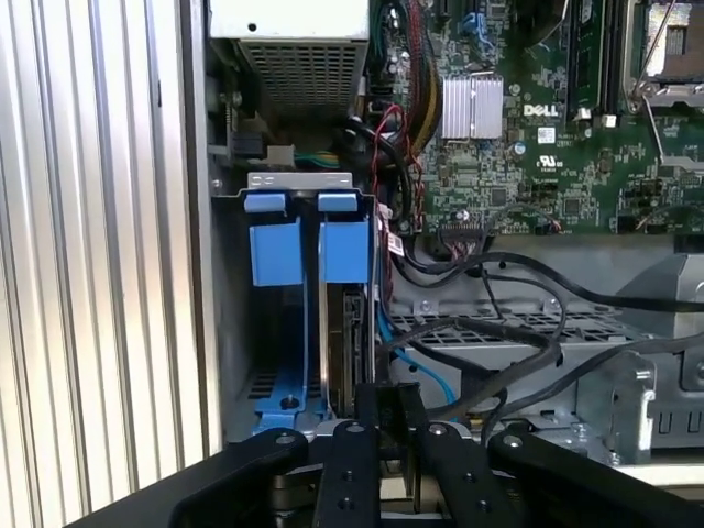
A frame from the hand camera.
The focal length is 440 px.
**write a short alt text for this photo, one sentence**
a black gripper reaches into an open dell computer with blue drive brackets and loose black cables.

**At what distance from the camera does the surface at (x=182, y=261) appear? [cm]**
34.1

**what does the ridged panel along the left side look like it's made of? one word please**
metal

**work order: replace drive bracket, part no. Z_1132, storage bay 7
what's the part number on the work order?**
Z_1132

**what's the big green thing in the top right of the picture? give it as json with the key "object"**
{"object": "motherboard"}

